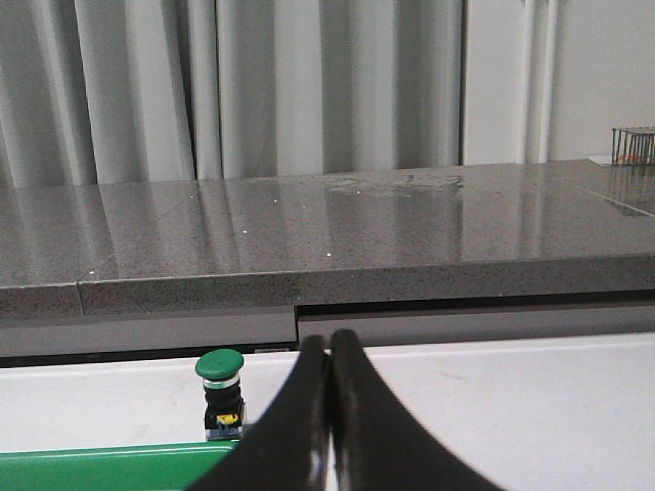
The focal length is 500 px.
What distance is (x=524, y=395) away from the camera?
0.465 metres

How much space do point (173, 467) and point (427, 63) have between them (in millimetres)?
954

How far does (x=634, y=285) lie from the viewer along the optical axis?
0.535 meters

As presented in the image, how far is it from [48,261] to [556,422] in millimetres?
572

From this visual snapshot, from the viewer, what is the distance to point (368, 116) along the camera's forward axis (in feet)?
3.679

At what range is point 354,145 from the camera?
114.9 cm

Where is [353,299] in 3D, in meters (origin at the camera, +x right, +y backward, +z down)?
(0.031, -0.540, 0.070)

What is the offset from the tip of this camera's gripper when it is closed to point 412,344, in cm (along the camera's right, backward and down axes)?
(9.7, -45.4, 9.3)

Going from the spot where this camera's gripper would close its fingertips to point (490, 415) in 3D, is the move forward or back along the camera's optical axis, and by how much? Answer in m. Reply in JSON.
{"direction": "forward", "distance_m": 0.324}

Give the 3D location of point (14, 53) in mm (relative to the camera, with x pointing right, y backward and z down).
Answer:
(-652, -1070, -379)

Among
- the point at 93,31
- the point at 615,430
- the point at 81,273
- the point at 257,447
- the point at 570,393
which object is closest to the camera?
the point at 257,447

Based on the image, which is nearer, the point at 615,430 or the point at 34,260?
the point at 615,430

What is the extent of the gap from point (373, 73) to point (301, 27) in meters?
0.178

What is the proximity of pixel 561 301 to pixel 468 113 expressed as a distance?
645mm

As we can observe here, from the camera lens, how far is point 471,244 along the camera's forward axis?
0.588 metres

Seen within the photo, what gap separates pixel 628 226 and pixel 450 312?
25.8 cm

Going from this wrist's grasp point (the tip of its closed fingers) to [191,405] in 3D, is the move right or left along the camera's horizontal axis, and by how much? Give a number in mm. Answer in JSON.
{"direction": "left", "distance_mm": 128}

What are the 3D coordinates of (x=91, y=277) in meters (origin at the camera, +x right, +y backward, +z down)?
(-0.250, -0.545, 0.047)

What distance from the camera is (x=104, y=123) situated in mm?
1101

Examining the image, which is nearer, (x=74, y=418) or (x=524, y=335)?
(x=74, y=418)

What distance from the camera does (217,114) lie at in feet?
3.589

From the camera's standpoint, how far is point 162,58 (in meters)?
1.053

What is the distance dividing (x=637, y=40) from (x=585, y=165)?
27.9 cm

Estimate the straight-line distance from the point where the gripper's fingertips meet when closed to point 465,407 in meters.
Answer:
0.379

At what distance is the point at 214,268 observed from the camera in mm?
555

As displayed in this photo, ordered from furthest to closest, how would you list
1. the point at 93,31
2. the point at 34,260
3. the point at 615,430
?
the point at 93,31 > the point at 34,260 > the point at 615,430
